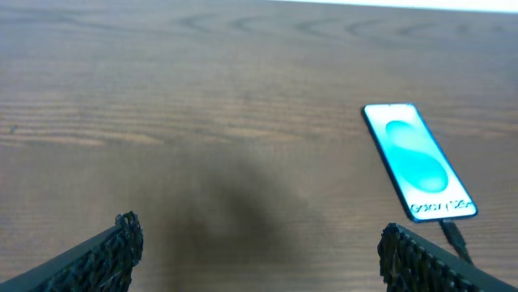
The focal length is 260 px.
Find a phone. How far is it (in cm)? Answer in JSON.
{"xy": [432, 193], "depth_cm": 27.2}
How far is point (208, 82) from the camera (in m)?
0.354
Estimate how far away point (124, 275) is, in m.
0.091
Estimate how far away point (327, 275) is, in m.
0.224
